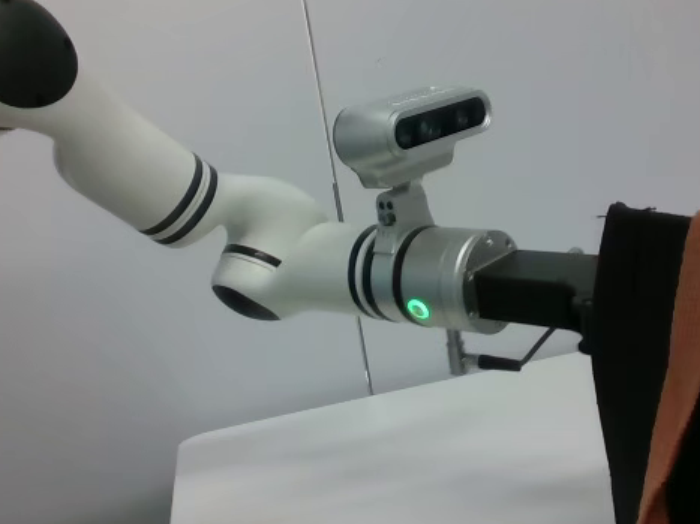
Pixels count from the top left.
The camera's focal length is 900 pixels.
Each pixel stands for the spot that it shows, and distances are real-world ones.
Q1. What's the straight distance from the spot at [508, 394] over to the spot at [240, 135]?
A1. 35.0 centimetres

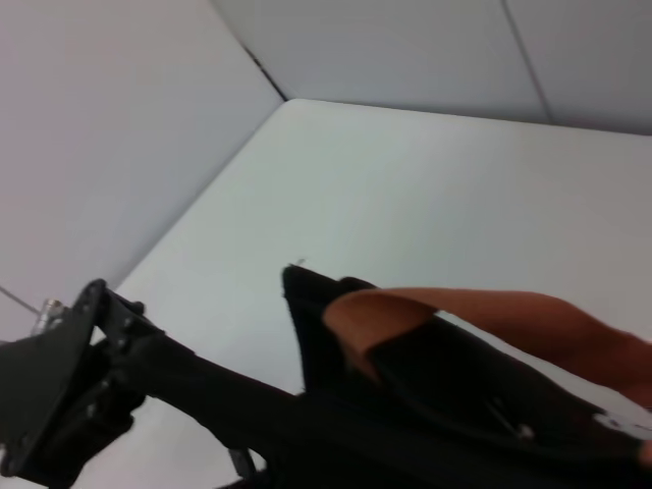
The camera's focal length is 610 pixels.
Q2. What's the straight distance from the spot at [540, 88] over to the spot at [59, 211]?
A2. 53.1 centimetres

